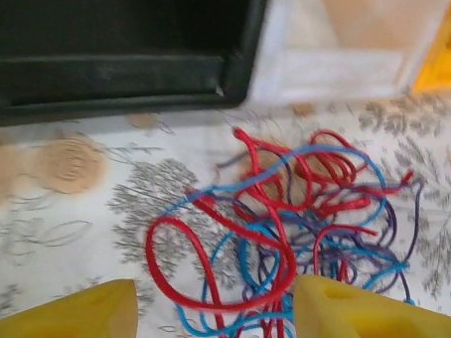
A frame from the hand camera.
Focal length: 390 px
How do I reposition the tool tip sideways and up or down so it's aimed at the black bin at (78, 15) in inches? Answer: 2.7 inches left; 2.0 inches up
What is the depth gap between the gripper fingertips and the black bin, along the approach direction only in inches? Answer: ~5.5 inches
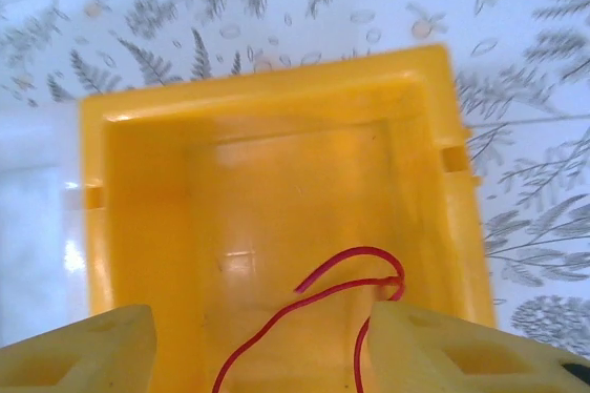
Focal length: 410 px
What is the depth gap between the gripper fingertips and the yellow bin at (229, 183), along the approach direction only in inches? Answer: ~4.5 inches
